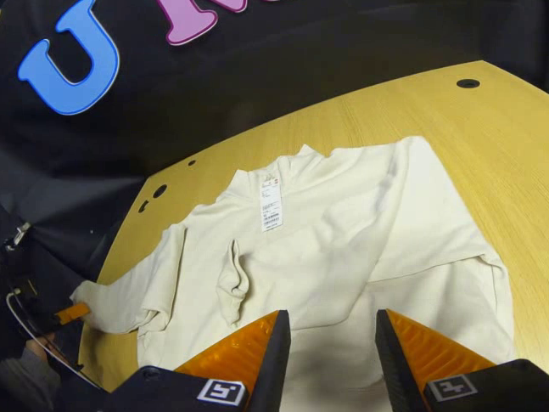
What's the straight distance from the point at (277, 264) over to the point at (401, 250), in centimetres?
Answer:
15.9 cm
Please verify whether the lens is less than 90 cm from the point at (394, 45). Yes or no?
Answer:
Yes
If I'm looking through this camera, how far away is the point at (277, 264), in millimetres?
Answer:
351 mm
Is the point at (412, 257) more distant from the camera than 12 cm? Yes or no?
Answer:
Yes
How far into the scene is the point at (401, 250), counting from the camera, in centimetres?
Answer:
27.9 cm
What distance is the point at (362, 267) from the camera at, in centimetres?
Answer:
27.5 cm
